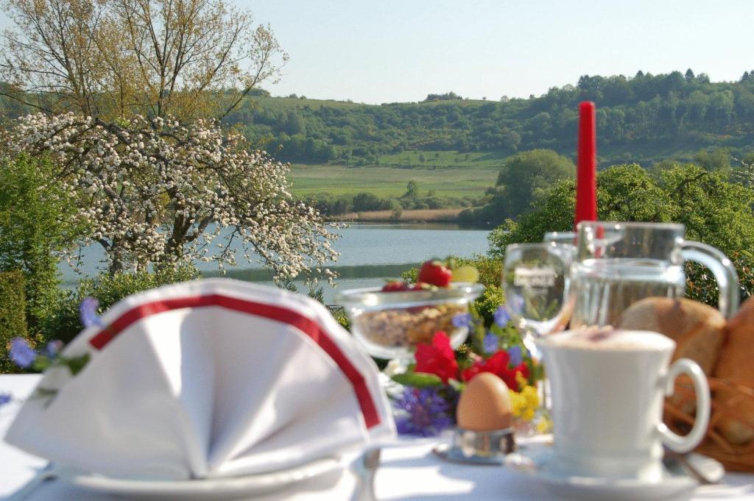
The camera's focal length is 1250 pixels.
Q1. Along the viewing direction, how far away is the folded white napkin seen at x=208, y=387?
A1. 91.3cm.

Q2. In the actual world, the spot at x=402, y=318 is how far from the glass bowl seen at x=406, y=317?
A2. 0.4cm.

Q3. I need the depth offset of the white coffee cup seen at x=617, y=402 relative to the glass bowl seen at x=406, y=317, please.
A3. -27.1cm.

